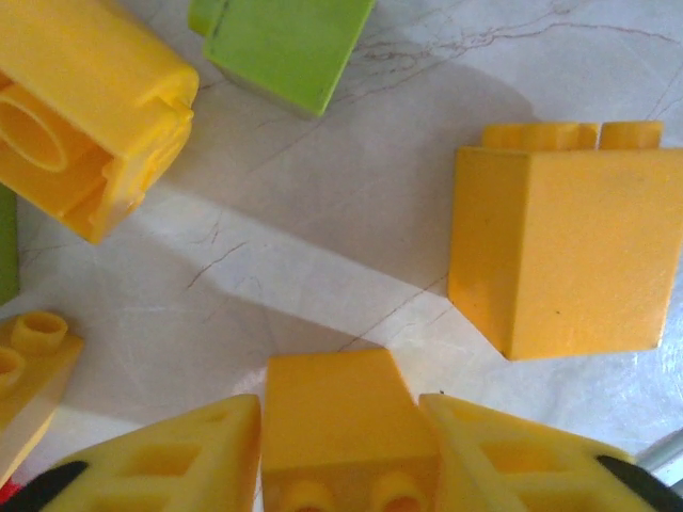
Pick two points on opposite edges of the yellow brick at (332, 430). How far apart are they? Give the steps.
Physical size: about 3.1 cm
Opposite edges: (264, 430), (429, 430)
Apparent size = 429 - 264 = 165 px
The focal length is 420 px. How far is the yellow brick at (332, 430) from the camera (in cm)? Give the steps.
Depth = focal length * physical size / apparent size = 420 * 3.1 / 165 = 7.9 cm
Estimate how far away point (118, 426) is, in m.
0.108
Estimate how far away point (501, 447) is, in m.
0.070
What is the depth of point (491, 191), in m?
0.081
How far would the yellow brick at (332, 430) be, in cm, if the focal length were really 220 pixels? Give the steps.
Depth = focal length * physical size / apparent size = 220 * 3.1 / 165 = 4.1 cm
